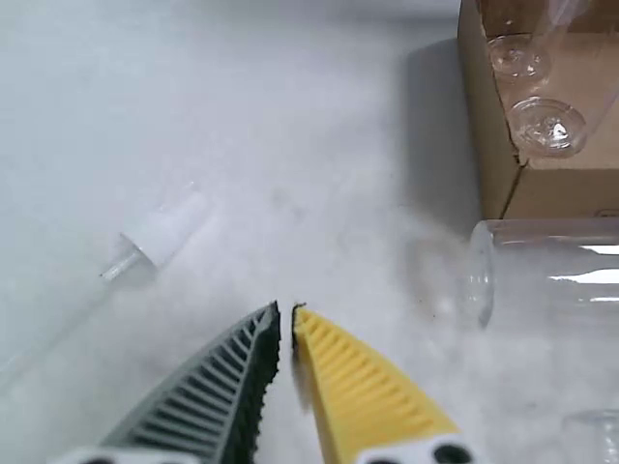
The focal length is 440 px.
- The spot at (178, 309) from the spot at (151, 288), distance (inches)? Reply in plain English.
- The spot at (151, 288) lies at a distance from the spot at (178, 309) of about 0.8 in.
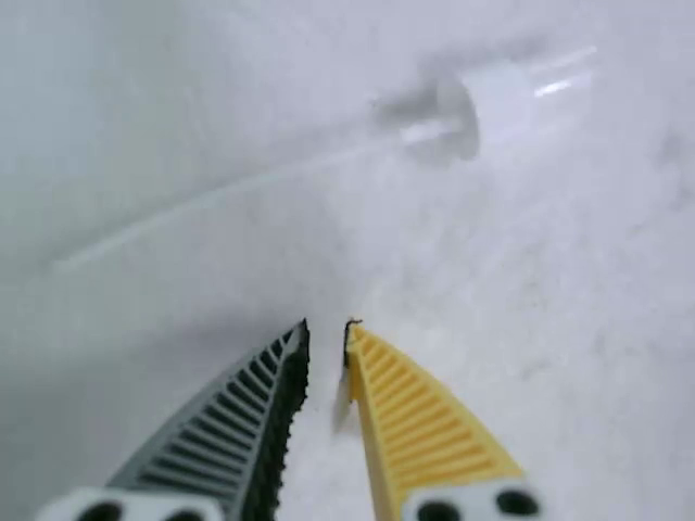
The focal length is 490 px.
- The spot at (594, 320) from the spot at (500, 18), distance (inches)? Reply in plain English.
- The spot at (500, 18) lies at a distance from the spot at (594, 320) of about 4.0 in.
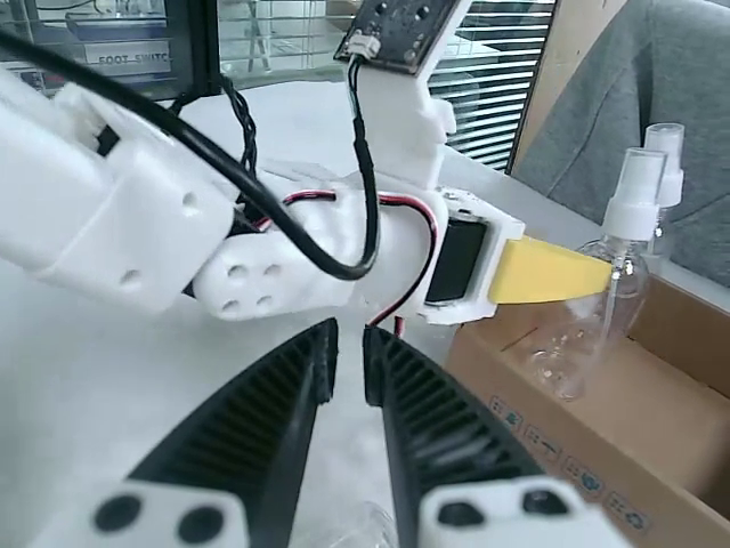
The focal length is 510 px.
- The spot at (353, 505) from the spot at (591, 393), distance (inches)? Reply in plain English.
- The spot at (591, 393) lies at a distance from the spot at (353, 505) of about 6.3 in.
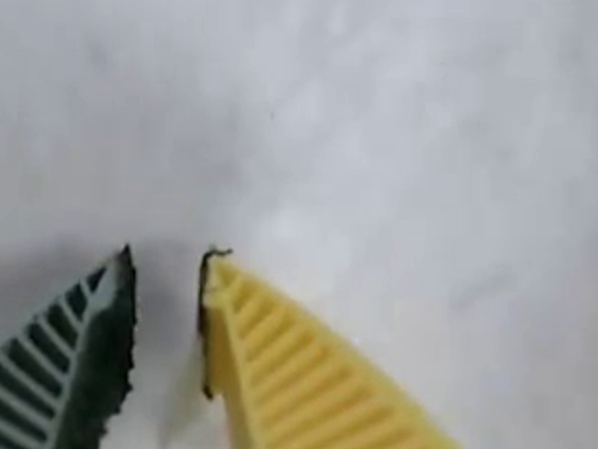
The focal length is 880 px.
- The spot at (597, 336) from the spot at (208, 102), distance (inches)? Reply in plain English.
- The spot at (208, 102) lies at a distance from the spot at (597, 336) of about 2.9 in.
